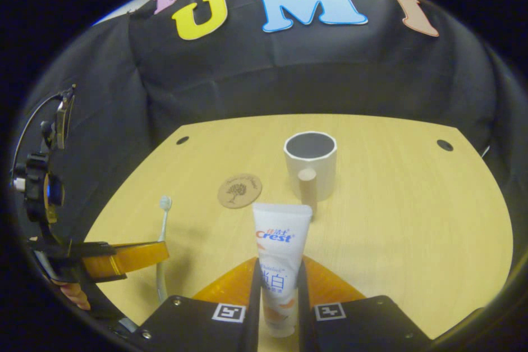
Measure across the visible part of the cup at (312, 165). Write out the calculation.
Actual size ≈ 7.2 cm
Edges: (287, 164), (335, 166)
Apparent size = √((335 − 287)² + (166 − 164)²) = 48 px
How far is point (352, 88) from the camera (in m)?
0.485
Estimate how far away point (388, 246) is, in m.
0.215
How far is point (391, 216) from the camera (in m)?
0.248
